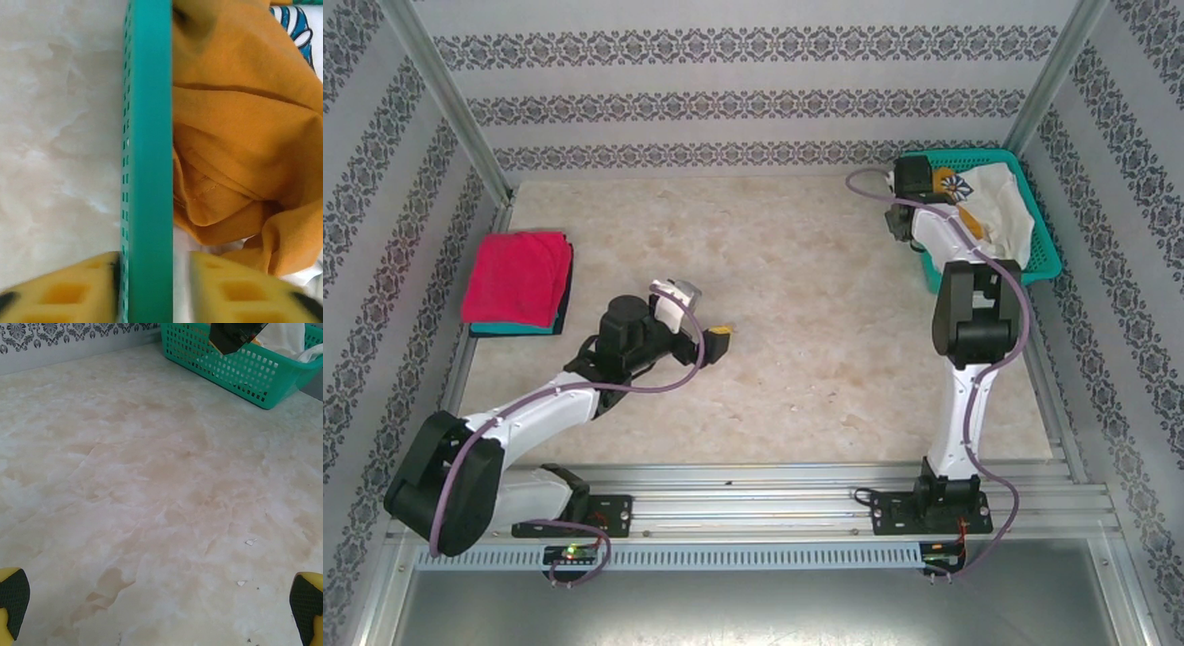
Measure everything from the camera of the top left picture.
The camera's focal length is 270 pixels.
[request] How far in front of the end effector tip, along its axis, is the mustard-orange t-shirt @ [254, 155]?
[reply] 0.082 metres
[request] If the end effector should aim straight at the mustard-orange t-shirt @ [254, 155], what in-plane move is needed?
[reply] 0.063 metres right, 0.006 metres up
